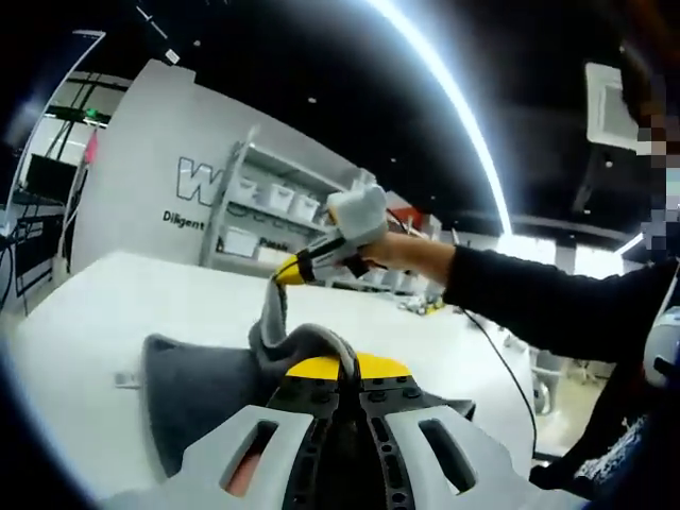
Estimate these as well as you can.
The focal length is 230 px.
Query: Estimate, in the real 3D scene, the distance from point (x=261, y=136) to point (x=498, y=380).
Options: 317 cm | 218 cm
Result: 317 cm
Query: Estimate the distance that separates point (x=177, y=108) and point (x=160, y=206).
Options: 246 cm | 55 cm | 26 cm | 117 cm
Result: 117 cm
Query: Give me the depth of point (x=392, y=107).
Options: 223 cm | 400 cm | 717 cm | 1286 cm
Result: 223 cm
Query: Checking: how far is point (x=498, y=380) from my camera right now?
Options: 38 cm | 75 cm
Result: 38 cm
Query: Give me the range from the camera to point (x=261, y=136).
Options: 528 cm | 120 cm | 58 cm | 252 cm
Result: 252 cm
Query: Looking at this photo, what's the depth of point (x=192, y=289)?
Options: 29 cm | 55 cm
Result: 55 cm
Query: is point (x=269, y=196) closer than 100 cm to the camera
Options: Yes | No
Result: No
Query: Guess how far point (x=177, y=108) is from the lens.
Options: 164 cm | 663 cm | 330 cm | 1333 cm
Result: 164 cm
